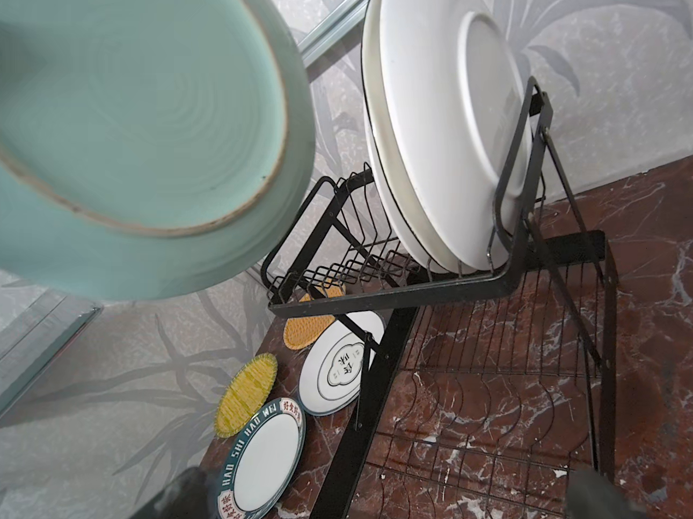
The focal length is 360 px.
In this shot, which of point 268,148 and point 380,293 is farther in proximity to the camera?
point 380,293

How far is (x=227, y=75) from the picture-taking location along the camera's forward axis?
0.193 metres

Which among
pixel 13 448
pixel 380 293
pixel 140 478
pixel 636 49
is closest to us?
pixel 380 293

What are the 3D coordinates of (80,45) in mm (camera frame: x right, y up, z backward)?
(-105, 79, -161)

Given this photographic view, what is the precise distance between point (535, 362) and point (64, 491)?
833 mm

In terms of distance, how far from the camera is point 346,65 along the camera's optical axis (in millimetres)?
591

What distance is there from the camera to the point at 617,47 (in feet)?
1.452

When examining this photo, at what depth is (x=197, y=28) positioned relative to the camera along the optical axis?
0.607 ft

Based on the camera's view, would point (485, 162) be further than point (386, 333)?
No

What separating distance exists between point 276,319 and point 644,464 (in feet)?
2.647

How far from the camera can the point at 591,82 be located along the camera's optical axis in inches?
18.80

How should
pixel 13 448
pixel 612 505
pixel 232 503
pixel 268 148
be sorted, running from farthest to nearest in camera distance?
pixel 13 448, pixel 232 503, pixel 268 148, pixel 612 505

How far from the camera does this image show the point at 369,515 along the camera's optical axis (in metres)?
0.439

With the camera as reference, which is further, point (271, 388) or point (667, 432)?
point (271, 388)

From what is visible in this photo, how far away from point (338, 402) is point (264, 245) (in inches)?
17.50

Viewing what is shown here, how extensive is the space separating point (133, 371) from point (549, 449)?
80.7cm

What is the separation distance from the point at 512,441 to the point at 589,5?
1.632 feet

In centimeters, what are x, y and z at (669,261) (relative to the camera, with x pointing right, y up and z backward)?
(37.7, -0.3, -38.2)

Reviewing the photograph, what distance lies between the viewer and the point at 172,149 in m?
0.180

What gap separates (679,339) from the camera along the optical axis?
328mm

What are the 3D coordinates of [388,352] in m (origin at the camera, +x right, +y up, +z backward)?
(0.064, -0.129, -0.526)

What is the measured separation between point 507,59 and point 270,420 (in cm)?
64.9

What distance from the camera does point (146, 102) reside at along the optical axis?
17.4 centimetres
